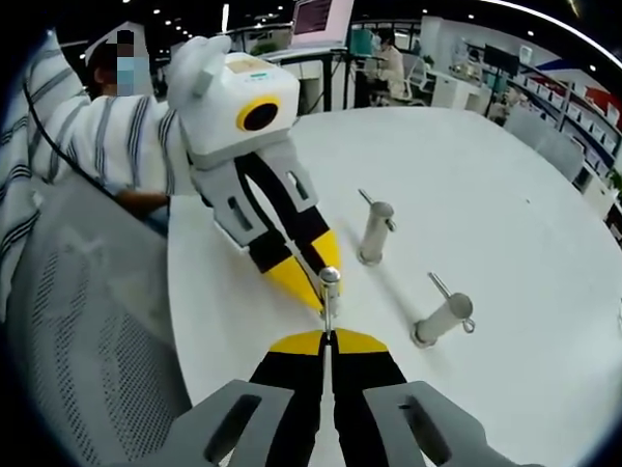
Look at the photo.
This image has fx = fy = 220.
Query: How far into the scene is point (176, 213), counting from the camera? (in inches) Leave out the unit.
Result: 11
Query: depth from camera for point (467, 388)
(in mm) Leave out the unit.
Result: 115
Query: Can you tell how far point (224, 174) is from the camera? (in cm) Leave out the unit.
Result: 14
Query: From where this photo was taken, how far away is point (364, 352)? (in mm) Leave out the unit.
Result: 83
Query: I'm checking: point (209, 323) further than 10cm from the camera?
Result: yes
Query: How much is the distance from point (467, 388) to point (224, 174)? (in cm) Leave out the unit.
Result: 26
